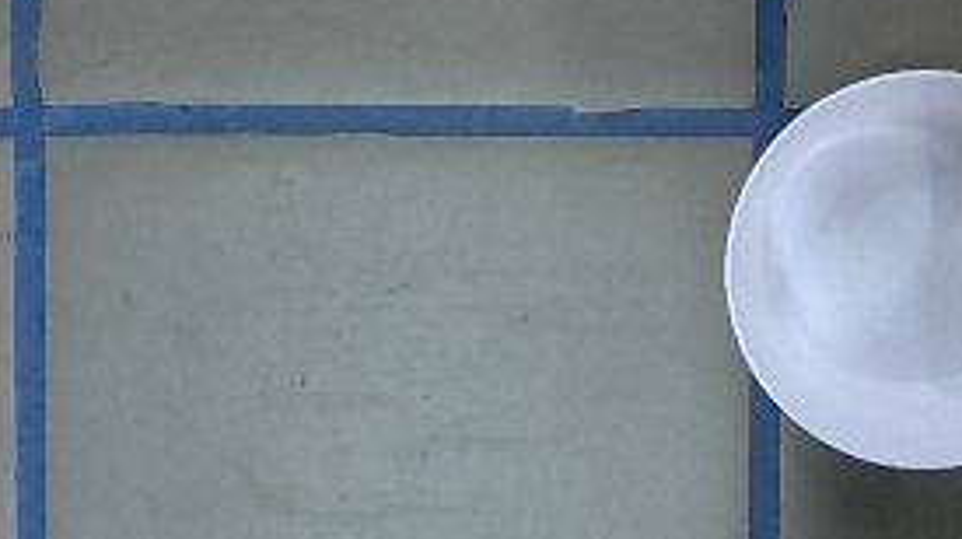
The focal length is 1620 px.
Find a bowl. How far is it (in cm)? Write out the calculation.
Position in the image: (932, 267)
Edges: (927, 71), (927, 470)
Size in the image = 470 - 71 = 399 px
Actual size ~ 12.0 cm
Depth = focal length * actual size / size in the image = 1620 * 12.0 / 399 = 48.7 cm
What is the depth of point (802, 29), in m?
0.53
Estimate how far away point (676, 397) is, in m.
0.53
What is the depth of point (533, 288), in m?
0.53
